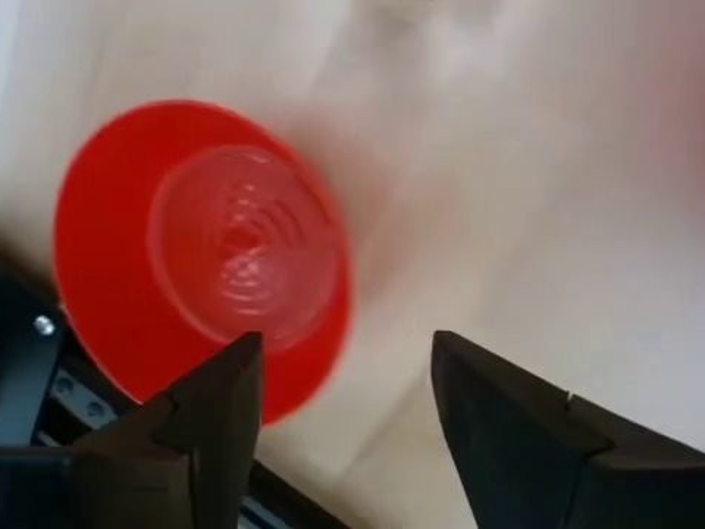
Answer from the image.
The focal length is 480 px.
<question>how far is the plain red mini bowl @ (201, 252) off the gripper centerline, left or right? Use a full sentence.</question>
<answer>I need to move sideways to line up with the plain red mini bowl @ (201, 252), and the move is 1.9 in to the left.</answer>
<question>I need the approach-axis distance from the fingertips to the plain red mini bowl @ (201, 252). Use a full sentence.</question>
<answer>The forward offset of the plain red mini bowl @ (201, 252) from the gripper's fingertips along the tool axis is 3.7 in.</answer>
